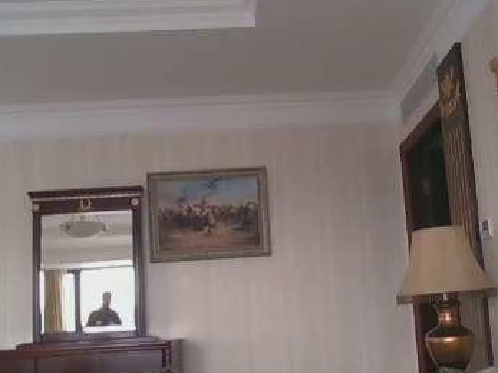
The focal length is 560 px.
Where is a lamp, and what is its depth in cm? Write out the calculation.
Location: (442, 270)
Opposite edges: (430, 354), (460, 226)
Size in the image = sqrt((460 - 430)^2 + (354 - 226)^2) = 131 px
Physical size ≈ 57.7 cm
Depth = focal length * physical size / size in the image = 560 * 57.7 / 131 = 246.7 cm
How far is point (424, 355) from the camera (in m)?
3.633
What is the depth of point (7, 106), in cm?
374.6
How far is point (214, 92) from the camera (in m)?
3.759
